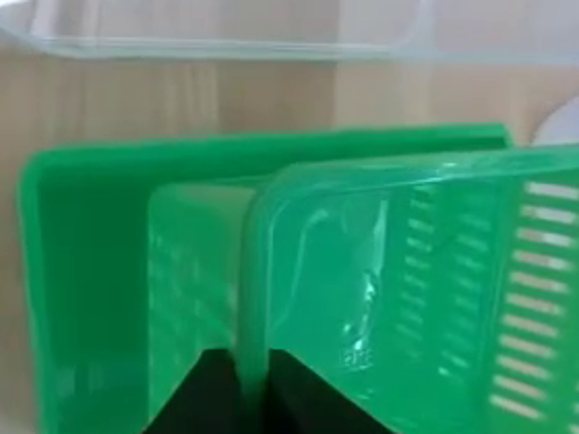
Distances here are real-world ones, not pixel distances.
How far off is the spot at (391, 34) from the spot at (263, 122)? Roughly 6.3cm in a straight line.
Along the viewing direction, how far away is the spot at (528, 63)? 30.3cm.
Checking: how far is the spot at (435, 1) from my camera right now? Looks like 26.7cm.
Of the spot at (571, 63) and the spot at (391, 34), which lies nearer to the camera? The spot at (391, 34) is closer to the camera.
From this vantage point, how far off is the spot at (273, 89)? Close to 23.1cm.
